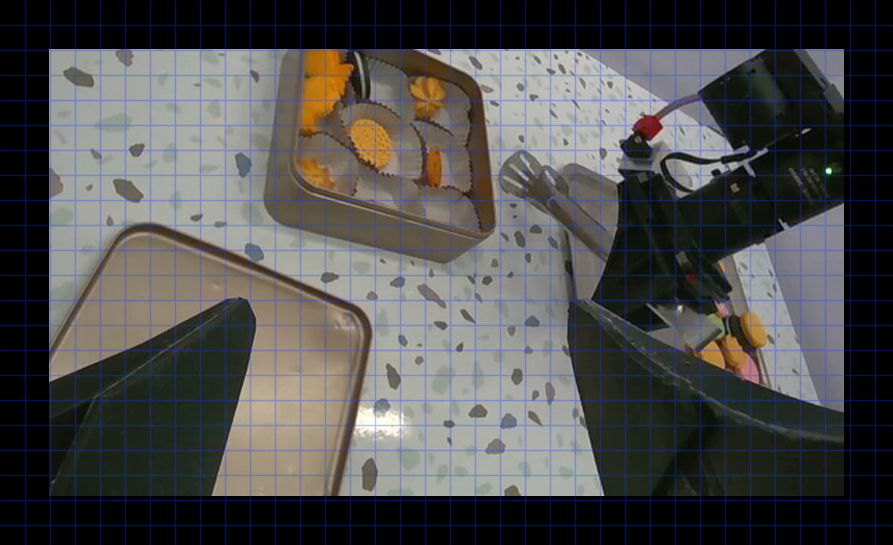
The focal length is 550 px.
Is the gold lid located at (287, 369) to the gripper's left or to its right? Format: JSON {"answer": "left"}
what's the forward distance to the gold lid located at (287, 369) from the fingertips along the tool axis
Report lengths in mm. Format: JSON {"answer_mm": 91}
